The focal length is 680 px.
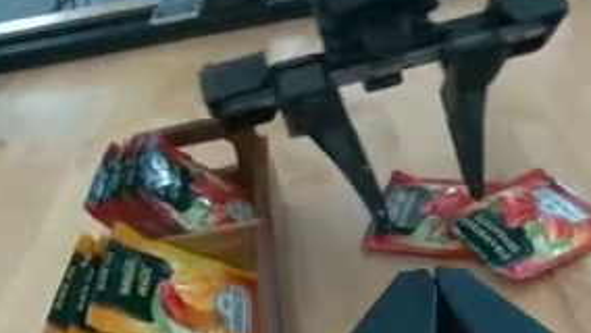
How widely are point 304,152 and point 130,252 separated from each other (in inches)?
7.56

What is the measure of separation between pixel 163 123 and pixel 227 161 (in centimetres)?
12.7

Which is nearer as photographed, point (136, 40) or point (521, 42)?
point (521, 42)

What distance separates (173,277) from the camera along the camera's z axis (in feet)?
0.925

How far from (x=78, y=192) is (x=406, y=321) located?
42.1cm

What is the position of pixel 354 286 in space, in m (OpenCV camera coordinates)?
(0.030, 0.059, 0.334)

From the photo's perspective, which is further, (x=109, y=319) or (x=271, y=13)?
(x=271, y=13)

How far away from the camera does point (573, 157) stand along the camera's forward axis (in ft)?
1.261

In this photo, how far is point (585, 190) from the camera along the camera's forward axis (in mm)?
356

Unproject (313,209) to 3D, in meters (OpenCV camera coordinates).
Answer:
(0.011, 0.025, 0.396)

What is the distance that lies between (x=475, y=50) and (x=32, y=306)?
0.269m

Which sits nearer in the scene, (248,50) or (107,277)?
(107,277)

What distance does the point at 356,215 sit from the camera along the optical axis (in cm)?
38.3

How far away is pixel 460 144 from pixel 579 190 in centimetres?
8.7

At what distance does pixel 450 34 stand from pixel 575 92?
16.9cm

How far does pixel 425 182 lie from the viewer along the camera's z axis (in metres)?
0.389

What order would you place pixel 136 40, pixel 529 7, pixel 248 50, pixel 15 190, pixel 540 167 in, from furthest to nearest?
pixel 136 40 → pixel 248 50 → pixel 15 190 → pixel 540 167 → pixel 529 7

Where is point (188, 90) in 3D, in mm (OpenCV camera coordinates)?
(-88, -64, 580)

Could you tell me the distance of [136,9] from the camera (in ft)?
2.415

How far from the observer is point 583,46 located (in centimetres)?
49.9

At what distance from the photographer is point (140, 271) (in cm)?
27.8

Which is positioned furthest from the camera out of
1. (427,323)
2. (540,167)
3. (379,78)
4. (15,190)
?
(15,190)

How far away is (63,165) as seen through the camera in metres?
0.510
